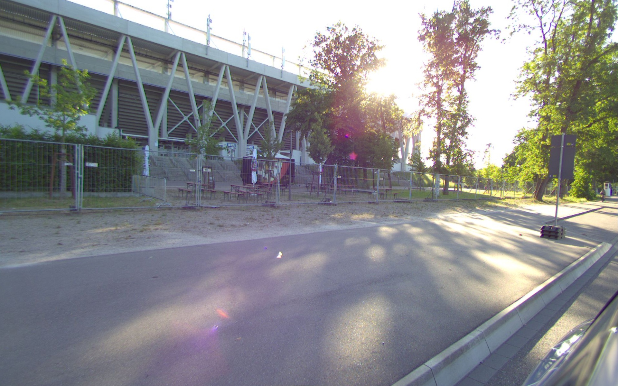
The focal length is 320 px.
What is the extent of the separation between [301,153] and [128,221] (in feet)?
209

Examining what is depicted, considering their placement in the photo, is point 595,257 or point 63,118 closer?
point 595,257

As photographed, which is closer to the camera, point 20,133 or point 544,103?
point 20,133

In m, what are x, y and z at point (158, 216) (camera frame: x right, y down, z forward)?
(-4.31, 0.77, 9.39)

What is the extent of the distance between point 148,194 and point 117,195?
277 cm

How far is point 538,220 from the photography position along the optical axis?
44.7 feet

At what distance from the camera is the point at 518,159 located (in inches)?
3049

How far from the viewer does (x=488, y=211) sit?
662 inches

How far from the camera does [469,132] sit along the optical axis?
34.4 meters

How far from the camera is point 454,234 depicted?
8814 mm

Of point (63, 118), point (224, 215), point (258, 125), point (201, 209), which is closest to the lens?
point (224, 215)

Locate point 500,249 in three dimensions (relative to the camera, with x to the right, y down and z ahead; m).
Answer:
(4.29, 1.26, 6.99)

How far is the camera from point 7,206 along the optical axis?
9.98m

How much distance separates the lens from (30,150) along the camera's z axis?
13101mm

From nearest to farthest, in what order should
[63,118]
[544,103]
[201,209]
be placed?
1. [201,209]
2. [63,118]
3. [544,103]

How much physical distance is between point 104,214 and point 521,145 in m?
88.5

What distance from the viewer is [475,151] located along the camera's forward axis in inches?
1181

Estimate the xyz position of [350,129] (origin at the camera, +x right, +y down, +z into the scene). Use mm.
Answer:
(4872, -6145, 34316)

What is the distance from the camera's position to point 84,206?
10953mm

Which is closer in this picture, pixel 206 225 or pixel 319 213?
pixel 206 225

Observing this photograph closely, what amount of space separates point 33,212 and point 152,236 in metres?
5.50

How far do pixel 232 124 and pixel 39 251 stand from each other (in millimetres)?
70190

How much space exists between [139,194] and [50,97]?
5188 mm
